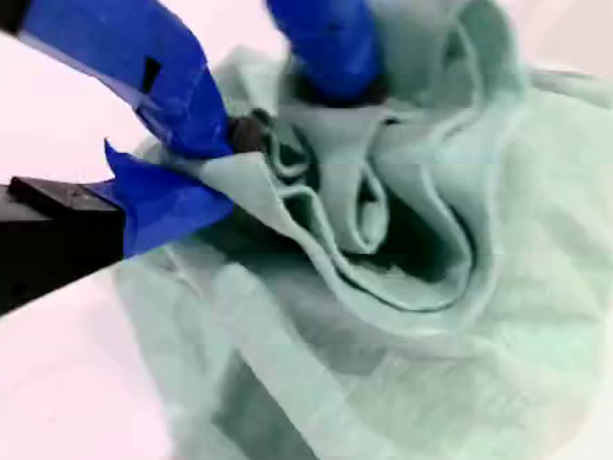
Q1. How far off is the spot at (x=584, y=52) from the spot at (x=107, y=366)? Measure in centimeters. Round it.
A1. approx. 22 cm

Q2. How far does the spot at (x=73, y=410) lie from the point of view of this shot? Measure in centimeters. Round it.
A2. approx. 24 cm

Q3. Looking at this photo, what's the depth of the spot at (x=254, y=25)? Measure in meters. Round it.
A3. approx. 0.30 m

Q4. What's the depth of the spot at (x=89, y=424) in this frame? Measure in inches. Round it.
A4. approx. 9 in

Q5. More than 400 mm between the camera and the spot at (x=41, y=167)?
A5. no

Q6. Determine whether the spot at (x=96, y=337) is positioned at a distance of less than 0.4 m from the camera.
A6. yes

